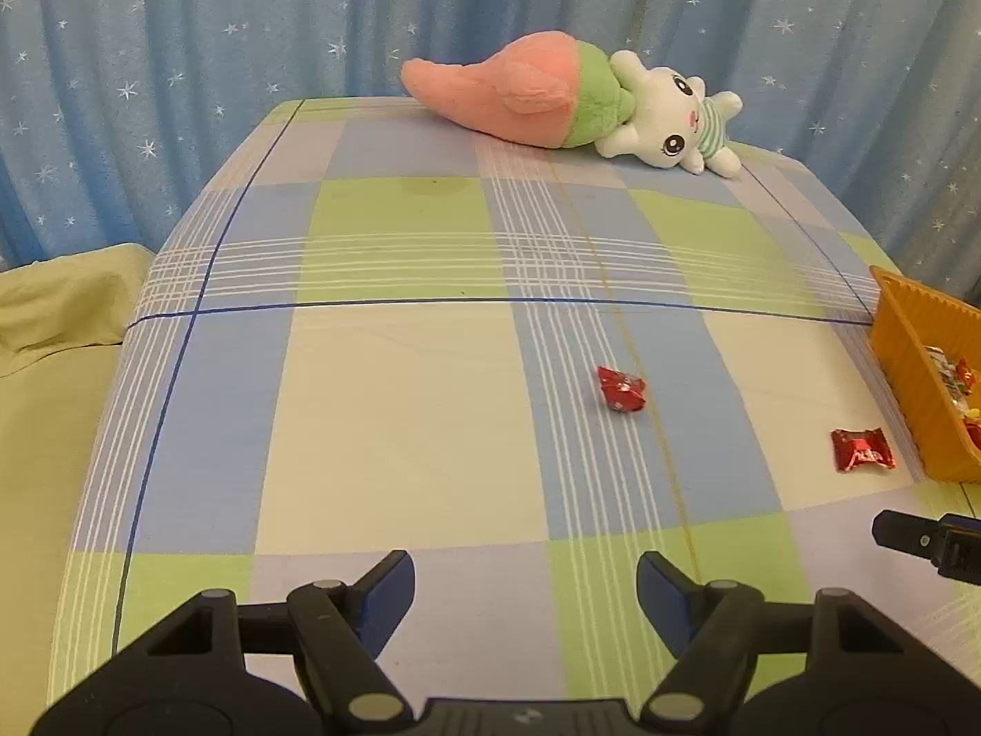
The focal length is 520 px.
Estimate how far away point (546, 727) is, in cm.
5.7
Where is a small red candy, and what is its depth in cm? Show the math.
Pixel: (622, 390)
Edges: (600, 386), (645, 399)
Size in pixels = √((645 − 600)² + (399 − 386)²) = 47 px
Physical size ≈ 2.8 cm
Depth = focal length × physical size / size in pixels = 520 × 2.8 / 47 = 31.0 cm
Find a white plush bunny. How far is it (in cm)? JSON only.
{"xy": [676, 125], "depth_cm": 46.1}
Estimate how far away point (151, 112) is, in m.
0.498
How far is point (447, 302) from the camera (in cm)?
33.5
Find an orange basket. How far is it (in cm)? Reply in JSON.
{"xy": [898, 330], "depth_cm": 34.4}
